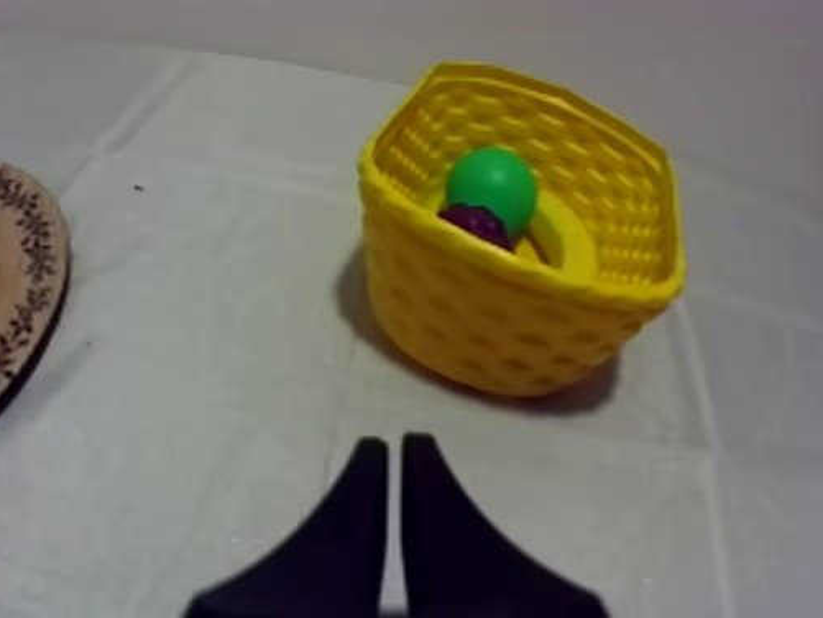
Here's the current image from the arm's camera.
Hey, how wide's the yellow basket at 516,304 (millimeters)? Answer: 163 millimeters
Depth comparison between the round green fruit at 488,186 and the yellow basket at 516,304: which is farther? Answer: The round green fruit
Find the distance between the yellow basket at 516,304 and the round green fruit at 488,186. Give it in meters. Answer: 0.138 meters
